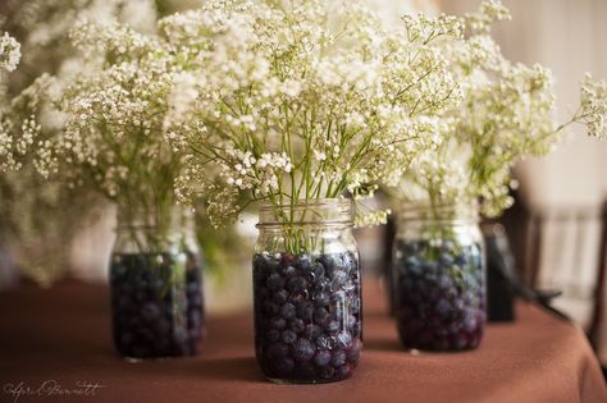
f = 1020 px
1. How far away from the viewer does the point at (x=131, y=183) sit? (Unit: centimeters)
87.1
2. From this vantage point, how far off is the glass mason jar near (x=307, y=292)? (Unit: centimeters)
72.3
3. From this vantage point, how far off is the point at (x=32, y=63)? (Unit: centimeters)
102.1
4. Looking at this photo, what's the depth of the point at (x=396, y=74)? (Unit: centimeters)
71.3
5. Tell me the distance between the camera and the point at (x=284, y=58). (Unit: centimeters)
71.5
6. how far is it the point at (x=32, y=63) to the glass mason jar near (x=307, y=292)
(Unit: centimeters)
45.2
